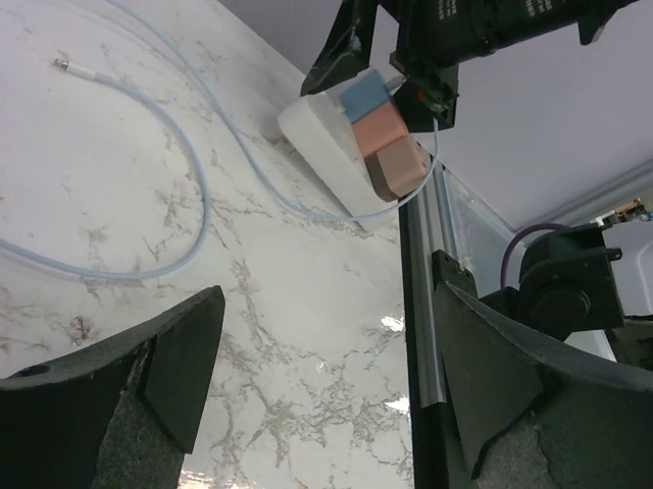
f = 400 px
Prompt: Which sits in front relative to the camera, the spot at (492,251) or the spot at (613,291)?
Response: The spot at (613,291)

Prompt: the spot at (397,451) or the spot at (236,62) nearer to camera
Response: The spot at (397,451)

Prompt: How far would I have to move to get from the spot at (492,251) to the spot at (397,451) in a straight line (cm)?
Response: 37.7cm

